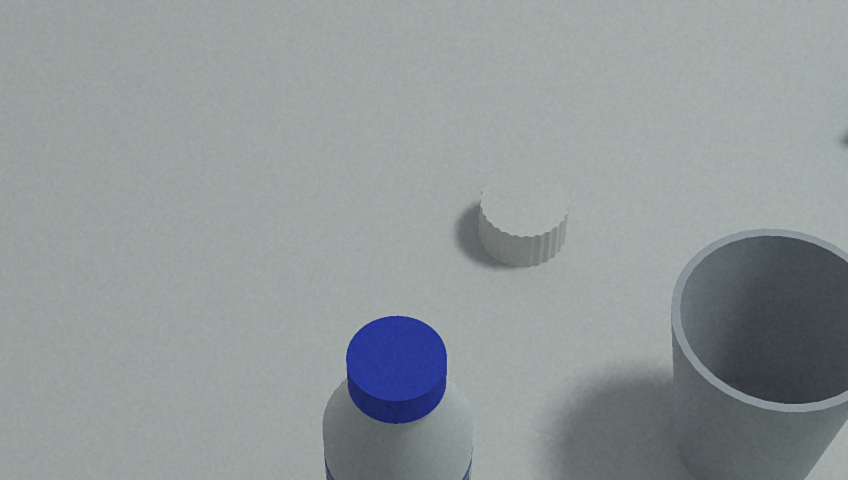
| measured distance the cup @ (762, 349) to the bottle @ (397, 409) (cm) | 19 |
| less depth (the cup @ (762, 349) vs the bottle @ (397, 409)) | bottle |
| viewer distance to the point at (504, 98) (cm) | 75 |
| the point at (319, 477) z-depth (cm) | 64 |
